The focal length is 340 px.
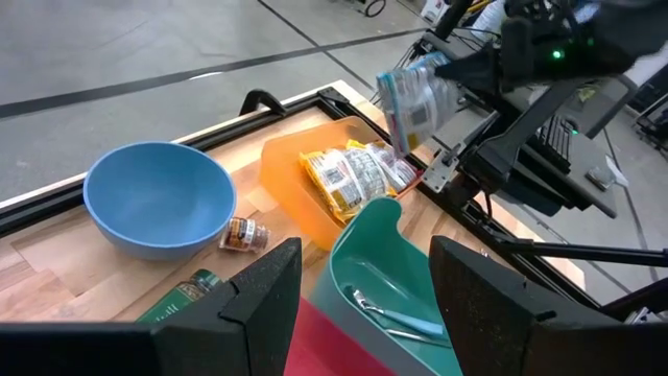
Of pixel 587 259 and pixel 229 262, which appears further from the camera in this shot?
pixel 587 259

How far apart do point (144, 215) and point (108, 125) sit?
1.426 metres

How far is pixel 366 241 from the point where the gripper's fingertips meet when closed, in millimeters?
384

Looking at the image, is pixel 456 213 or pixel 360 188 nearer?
pixel 360 188

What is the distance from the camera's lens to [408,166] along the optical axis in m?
0.624

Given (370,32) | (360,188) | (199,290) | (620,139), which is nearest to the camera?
(199,290)

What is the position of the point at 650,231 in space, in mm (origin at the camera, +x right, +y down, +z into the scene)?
(3243, 413, 3458)

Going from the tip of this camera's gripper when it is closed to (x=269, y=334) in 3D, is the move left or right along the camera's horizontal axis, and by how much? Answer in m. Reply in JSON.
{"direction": "left", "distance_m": 0.024}

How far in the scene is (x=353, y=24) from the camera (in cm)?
387.8

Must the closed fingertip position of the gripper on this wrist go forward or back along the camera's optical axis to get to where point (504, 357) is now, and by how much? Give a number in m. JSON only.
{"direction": "back", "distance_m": 0.042}

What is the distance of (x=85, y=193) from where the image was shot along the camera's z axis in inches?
12.76

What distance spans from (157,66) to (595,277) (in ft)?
10.744

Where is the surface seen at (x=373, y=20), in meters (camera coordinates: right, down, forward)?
(0.467, -2.201, 4.334)

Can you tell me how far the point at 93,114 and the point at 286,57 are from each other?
153.1 cm

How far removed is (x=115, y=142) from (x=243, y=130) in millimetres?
1218

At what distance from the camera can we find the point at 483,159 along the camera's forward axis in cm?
61.4

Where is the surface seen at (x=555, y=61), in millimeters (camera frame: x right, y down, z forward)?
(237, -141, 362)

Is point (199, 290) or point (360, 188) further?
point (360, 188)

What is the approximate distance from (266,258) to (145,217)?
1.225 ft

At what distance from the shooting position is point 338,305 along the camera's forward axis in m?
0.325

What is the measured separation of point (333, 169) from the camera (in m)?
0.567

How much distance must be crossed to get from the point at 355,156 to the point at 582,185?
82.7 cm

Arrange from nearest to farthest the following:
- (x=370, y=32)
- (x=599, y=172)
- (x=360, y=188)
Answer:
1. (x=360, y=188)
2. (x=599, y=172)
3. (x=370, y=32)

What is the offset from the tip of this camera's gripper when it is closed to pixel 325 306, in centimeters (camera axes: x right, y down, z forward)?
(-2.2, 9.8, 23.4)

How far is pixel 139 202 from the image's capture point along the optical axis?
401 mm

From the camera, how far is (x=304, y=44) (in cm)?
299.3

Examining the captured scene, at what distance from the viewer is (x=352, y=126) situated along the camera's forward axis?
0.687 meters
